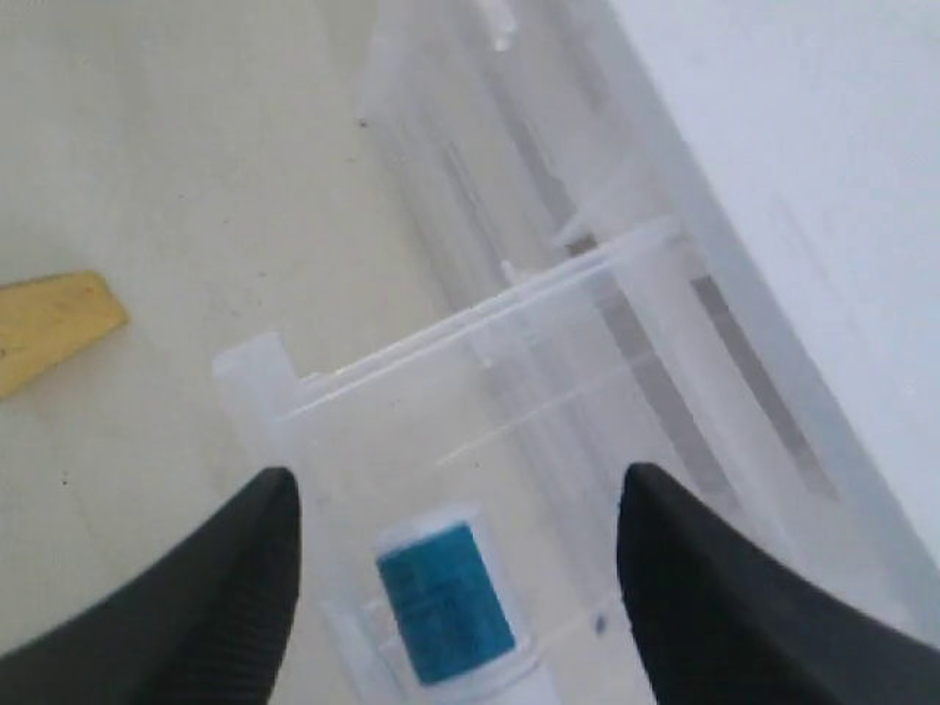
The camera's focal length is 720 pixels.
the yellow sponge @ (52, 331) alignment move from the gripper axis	19.8 centimeters to the left; 5.5 centimeters down
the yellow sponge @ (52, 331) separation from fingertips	30.9 centimeters
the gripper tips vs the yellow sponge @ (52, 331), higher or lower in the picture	lower
